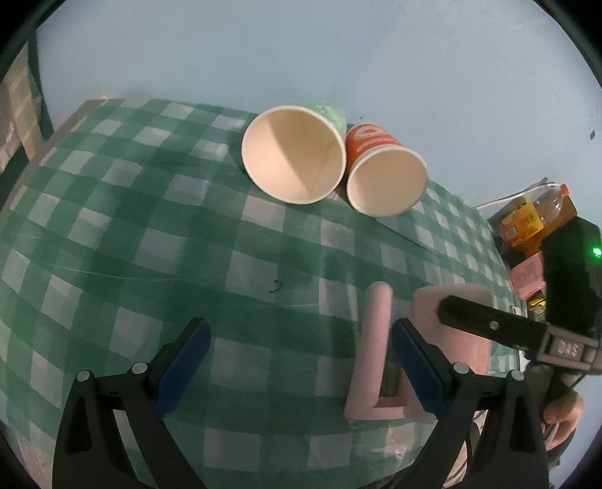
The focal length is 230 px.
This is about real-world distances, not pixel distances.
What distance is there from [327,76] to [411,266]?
0.25 m

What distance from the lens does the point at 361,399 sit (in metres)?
0.12

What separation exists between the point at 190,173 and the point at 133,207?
0.198 ft

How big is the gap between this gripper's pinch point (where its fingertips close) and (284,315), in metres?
0.03

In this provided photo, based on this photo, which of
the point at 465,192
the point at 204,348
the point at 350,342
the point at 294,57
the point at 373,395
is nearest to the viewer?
the point at 204,348

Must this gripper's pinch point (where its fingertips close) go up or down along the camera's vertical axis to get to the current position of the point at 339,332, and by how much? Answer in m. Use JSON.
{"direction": "down", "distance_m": 0.025}

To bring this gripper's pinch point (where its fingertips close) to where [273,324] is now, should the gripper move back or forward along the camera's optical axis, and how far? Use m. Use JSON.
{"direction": "forward", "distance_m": 0.021}

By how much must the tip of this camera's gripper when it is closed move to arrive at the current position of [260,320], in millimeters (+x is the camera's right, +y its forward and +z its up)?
(-26, 18, -10)

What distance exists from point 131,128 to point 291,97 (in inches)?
7.83

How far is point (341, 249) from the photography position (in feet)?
0.68

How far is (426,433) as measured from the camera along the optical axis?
0.482 ft

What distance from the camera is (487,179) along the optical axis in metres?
0.35

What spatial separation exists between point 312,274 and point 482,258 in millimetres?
382

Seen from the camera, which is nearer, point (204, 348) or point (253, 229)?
point (204, 348)

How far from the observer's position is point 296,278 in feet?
0.57

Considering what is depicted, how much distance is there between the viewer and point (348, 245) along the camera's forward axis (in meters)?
0.21

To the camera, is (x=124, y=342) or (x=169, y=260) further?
(x=169, y=260)

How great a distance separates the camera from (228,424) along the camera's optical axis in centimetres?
10.8

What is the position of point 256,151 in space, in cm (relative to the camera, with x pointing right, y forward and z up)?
(-3.7, 18.7, 9.0)

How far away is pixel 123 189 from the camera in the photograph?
0.15m

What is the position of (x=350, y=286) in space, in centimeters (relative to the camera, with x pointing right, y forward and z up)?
(4.4, 19.1, -2.8)

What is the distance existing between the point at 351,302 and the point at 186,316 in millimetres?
126

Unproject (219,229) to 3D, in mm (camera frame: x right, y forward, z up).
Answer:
(-60, 168, 18)

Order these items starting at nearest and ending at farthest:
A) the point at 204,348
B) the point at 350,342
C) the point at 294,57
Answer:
the point at 204,348 < the point at 350,342 < the point at 294,57

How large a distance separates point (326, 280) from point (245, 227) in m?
0.08

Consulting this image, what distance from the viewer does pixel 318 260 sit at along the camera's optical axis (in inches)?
7.51

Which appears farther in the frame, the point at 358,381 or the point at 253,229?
the point at 253,229
